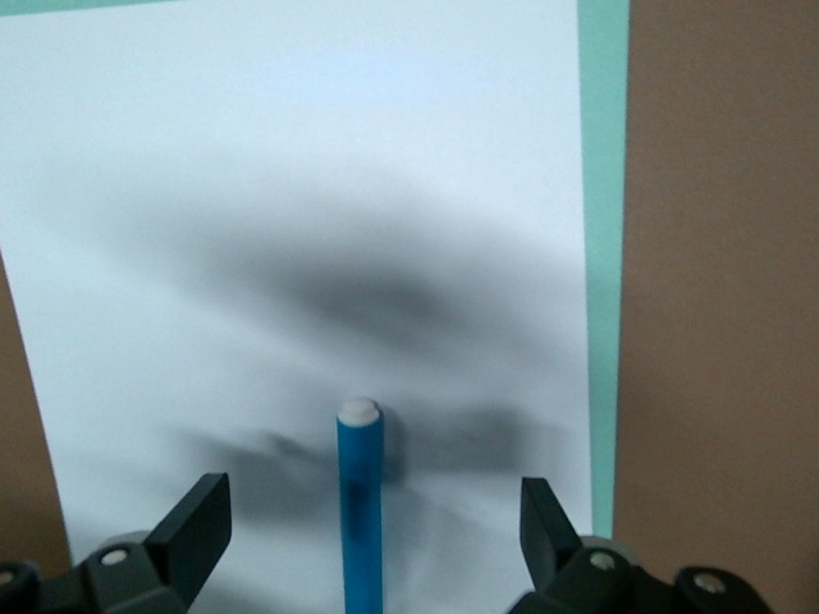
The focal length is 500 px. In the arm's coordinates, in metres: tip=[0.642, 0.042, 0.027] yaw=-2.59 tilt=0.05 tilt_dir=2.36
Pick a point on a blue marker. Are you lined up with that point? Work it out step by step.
Blue marker: pixel (360, 421)
Spot straight below the gripper: (382, 461)
Offset right in the picture ≈ -0.008 m
Offset up in the picture ≈ 0.016 m
Picture right, in the arm's axes = (cos(yaw), sin(yaw)) = (cos(-2.59), sin(-2.59)) = (-0.852, -0.524)
Picture up, in the arm's axes = (-sin(yaw), cos(yaw)) = (0.524, -0.852)
Move = offset right × picture right + offset up × picture up = -0.008 × (-0.852, -0.524) + 0.016 × (0.524, -0.852) = (0.015, -0.009) m
Target = tip + move = (0.642, 0.042) + (0.015, -0.009) = (0.657, 0.033) m
Distance to move = √(0.015² + (-0.009)²) = 0.017 m
Lined up (within 0.02 m)? 0.017 < 0.02, so yes
